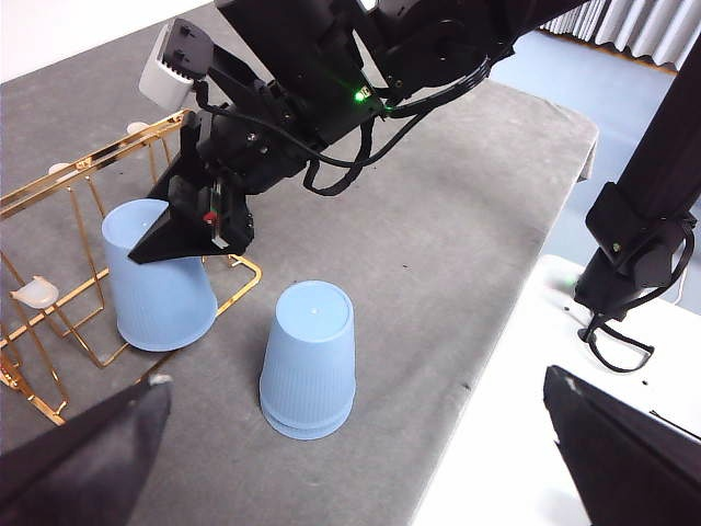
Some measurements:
farther-by point (x=221, y=379) vs point (x=566, y=457): 13.6 in
distance camera to point (x=83, y=352): 18.1 in
point (x=19, y=473) depth: 3.1 in
